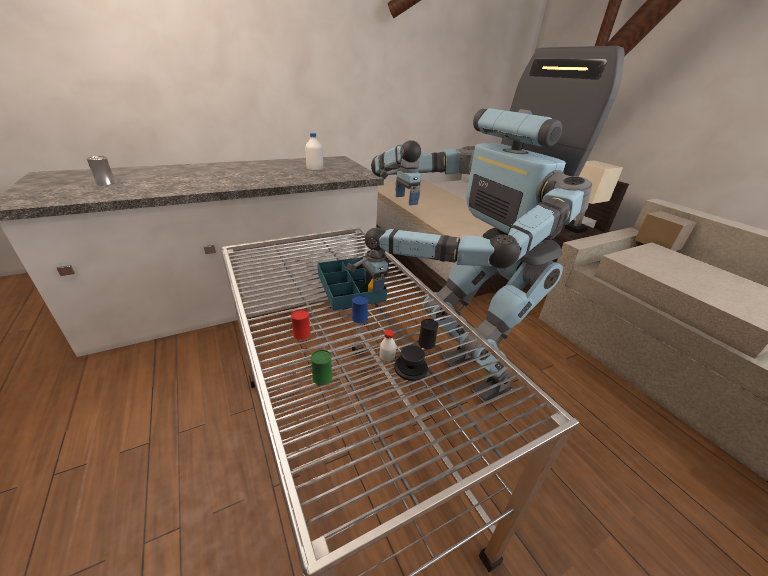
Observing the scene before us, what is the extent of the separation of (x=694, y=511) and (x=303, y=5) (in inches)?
159.86

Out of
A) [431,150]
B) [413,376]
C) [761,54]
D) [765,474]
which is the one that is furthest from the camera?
[431,150]

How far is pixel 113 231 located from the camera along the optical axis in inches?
72.37

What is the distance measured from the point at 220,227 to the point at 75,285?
2.666ft

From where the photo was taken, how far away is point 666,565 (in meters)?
1.33

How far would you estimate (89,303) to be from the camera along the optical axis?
1959 millimetres

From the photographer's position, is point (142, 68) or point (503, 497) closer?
point (503, 497)

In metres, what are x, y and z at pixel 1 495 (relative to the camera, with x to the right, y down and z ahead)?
(-1.582, 0.858, 1.414)

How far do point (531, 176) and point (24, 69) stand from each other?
3274mm

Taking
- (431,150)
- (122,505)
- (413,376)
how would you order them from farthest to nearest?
1. (431,150)
2. (122,505)
3. (413,376)

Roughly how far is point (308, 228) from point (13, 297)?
228.9cm

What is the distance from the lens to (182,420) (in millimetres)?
1750

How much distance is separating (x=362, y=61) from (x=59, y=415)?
3.44m

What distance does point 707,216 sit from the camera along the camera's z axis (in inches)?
89.37

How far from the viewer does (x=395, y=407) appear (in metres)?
1.89

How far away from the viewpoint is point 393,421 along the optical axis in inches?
71.31

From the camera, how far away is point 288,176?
2296 mm

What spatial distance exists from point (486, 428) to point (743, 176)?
2906mm

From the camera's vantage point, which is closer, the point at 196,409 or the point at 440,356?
the point at 196,409

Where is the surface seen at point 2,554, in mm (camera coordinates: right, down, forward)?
(-1395, 974, 1250)

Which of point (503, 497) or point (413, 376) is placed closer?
point (413, 376)

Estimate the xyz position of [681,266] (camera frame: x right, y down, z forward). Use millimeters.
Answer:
(1819, -131, 2090)

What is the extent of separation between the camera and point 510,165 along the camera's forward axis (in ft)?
4.36
